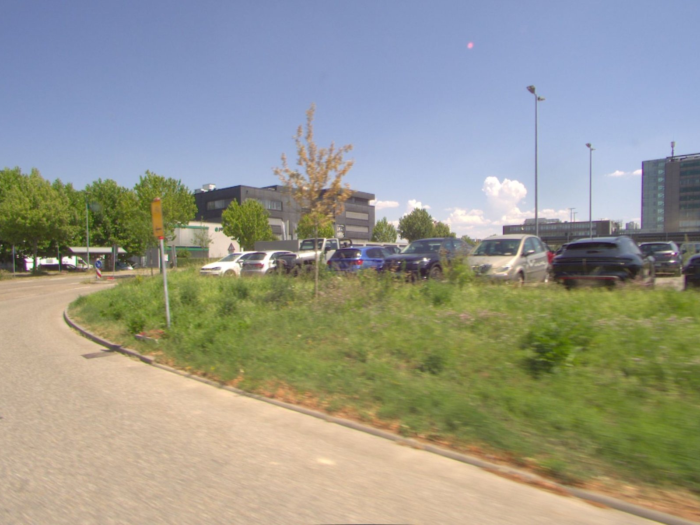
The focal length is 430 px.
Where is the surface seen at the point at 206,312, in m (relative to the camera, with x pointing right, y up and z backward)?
(-3.39, -1.13, -10.27)

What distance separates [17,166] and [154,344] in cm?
5406

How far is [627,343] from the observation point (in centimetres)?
549

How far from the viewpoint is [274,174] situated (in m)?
10.4

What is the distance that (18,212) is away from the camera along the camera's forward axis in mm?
38501

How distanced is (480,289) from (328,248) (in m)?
8.65

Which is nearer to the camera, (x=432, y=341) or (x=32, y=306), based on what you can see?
(x=432, y=341)

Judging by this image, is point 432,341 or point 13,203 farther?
point 13,203

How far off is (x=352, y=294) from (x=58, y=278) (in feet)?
120

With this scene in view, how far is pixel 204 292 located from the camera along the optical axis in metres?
13.1

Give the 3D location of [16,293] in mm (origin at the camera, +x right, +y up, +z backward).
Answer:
(-18425, -1659, -24254)

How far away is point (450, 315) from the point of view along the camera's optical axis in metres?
7.72

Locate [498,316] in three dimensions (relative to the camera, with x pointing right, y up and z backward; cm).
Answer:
(256, -90, -731)

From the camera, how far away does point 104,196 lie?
54571 mm

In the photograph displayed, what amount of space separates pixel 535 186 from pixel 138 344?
23.6 metres

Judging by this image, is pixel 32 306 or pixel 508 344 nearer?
pixel 508 344

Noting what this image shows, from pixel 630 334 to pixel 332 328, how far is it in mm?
4553

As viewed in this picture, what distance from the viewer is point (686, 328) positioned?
5616 millimetres

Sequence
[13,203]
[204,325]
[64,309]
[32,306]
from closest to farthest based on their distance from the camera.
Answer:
1. [204,325]
2. [64,309]
3. [32,306]
4. [13,203]

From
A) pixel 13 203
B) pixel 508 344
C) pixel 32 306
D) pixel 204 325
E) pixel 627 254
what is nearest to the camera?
pixel 508 344

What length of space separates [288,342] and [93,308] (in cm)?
921

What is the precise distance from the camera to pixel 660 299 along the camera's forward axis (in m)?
7.75

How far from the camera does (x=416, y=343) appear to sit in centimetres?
602
